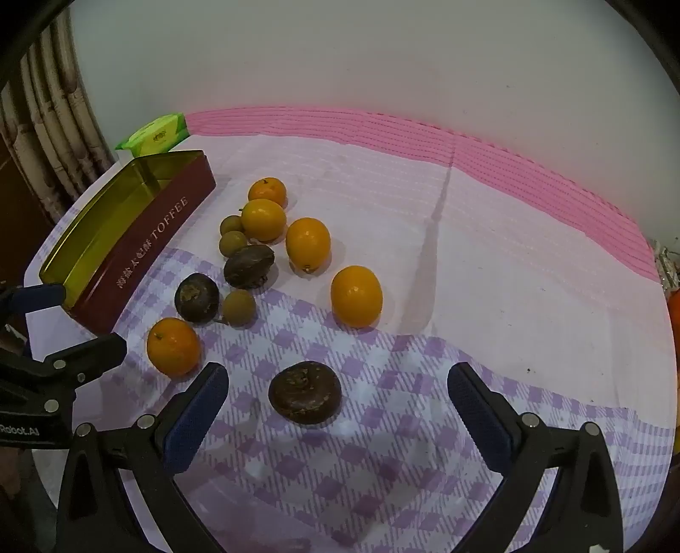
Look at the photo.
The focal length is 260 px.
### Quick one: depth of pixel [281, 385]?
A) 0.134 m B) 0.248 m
A

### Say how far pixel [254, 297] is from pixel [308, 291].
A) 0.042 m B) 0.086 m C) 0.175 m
A

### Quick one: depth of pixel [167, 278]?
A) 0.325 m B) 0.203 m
B

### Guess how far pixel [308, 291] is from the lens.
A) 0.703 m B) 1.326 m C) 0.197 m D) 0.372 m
C

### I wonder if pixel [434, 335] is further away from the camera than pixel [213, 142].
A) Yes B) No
B

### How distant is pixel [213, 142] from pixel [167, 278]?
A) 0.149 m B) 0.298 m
B

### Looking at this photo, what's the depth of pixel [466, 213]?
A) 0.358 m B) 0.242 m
B

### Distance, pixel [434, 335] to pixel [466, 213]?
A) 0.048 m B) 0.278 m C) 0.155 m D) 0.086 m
C

